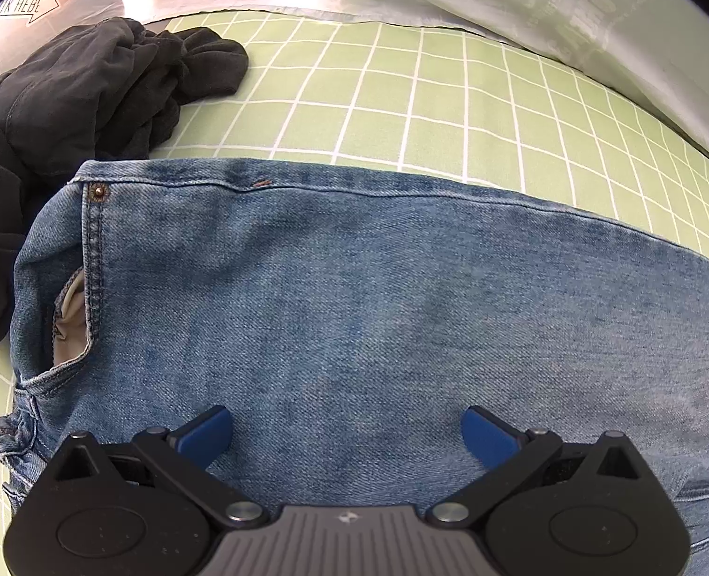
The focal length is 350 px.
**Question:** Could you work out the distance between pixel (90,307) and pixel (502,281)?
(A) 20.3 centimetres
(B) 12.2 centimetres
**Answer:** (A) 20.3 centimetres

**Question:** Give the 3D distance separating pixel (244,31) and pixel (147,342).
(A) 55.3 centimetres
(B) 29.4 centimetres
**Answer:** (B) 29.4 centimetres

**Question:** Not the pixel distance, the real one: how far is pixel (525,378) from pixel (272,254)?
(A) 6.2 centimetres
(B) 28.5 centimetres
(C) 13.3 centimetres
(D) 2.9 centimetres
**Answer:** (C) 13.3 centimetres

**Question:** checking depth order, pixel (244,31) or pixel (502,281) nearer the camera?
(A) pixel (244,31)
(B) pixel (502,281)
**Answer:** (B) pixel (502,281)

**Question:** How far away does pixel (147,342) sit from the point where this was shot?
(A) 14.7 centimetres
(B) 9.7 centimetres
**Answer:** (A) 14.7 centimetres

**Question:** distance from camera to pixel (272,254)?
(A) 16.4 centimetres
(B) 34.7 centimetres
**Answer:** (A) 16.4 centimetres

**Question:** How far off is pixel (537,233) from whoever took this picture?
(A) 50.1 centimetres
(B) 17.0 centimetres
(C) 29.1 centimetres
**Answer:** (B) 17.0 centimetres

